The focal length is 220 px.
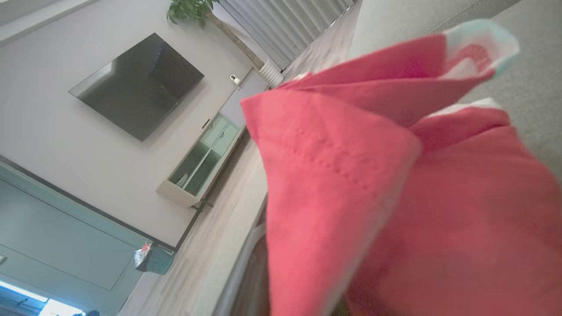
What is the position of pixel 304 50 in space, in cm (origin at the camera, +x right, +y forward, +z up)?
(38.3, 365.1, 213.6)

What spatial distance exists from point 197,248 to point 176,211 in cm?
67.3

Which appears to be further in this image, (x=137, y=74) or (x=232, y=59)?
(x=232, y=59)

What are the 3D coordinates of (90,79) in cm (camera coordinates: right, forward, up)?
(-183.6, 200.0, 92.4)

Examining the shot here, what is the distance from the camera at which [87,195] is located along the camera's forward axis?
183.3 centimetres

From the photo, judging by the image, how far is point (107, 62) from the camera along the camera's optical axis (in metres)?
2.20

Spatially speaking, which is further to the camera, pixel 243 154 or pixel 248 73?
pixel 248 73

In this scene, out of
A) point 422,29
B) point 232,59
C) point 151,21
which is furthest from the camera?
point 232,59

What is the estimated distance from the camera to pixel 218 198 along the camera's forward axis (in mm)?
2165

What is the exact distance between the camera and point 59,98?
1877 mm

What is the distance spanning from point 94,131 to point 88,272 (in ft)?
4.42

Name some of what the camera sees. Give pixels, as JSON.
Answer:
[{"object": "red garment", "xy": [395, 175]}]

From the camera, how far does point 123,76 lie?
85.94 inches

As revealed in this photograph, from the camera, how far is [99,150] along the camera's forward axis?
6.457 feet

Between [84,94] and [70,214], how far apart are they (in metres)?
1.12

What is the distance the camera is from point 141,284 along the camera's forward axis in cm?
238.1

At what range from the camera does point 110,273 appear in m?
2.11

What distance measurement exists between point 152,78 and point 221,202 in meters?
1.65
